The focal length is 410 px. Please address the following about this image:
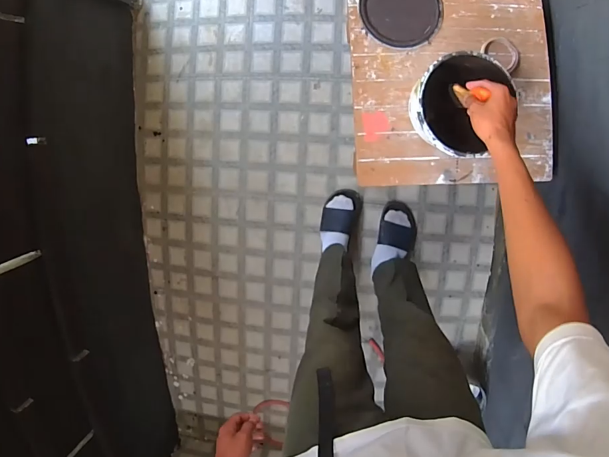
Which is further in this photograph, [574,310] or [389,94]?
[389,94]

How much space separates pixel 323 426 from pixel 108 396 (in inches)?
35.15

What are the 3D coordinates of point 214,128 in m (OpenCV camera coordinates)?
(-0.302, -0.330, 1.316)

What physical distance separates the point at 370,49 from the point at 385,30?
53mm

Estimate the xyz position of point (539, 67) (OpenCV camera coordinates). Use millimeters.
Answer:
(515, -335, 729)

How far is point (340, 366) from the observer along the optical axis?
75.9 cm

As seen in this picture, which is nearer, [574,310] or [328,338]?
[574,310]

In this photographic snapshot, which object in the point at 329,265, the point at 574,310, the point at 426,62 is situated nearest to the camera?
the point at 574,310

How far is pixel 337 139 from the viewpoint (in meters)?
1.262

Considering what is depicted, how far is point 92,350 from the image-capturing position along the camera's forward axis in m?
1.094

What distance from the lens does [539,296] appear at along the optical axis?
1.221 ft

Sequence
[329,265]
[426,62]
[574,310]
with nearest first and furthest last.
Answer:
[574,310] < [426,62] < [329,265]

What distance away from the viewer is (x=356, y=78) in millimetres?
806

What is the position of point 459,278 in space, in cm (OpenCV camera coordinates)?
(52.6, 17.9, 131.7)

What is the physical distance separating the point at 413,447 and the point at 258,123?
1066 millimetres

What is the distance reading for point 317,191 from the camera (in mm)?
1306

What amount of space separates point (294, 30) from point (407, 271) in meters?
0.829

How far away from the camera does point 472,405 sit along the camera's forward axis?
61.7cm

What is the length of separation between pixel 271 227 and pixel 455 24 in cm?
86.2

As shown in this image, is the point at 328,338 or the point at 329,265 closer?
the point at 328,338

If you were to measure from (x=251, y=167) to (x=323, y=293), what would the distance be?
0.515m

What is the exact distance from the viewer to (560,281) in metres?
0.361

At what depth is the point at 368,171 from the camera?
0.858 m
